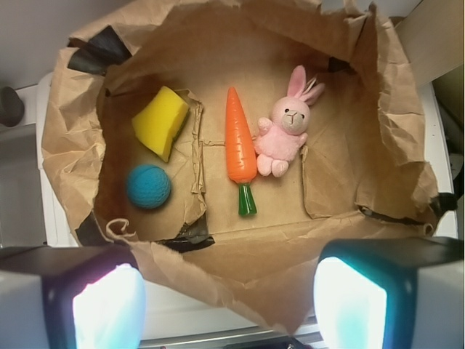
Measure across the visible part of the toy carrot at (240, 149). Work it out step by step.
Real span ≈ 12.6 cm
Edge pixels: (235, 90), (246, 216)
Apparent span = √((246 − 235)² + (216 − 90)²) = 126 px
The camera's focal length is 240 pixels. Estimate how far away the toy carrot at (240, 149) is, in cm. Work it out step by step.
Distance from the camera = focal length × real span ÷ apparent span = 240 × 12.6 ÷ 126 = 24.0 cm
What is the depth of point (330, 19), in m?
0.162
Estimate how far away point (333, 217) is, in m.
0.234
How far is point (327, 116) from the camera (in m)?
0.249
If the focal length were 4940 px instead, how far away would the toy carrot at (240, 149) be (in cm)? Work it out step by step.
Distance from the camera = focal length × real span ÷ apparent span = 4940 × 12.6 ÷ 126 = 494.0 cm
